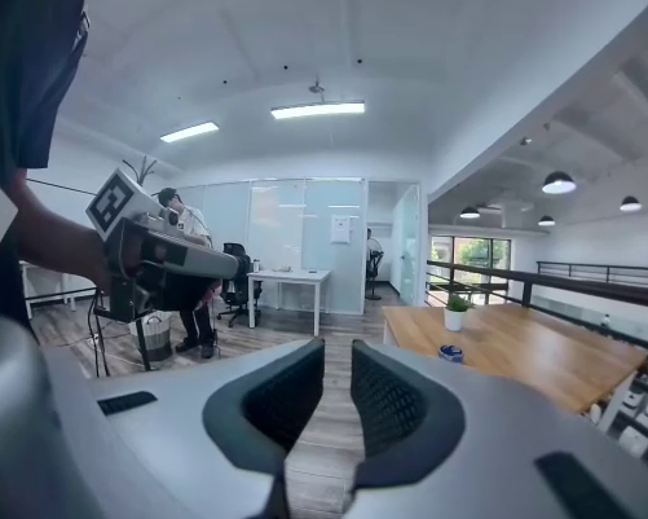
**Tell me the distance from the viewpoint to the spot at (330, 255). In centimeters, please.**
337.7cm, roughly.

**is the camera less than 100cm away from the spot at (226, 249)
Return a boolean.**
false

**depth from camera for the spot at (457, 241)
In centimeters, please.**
Its depth is about 583.7cm.

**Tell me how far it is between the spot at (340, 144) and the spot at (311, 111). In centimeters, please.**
I get 125.1cm.

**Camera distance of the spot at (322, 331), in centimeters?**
259.8cm.

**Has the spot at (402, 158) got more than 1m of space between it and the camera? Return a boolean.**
true

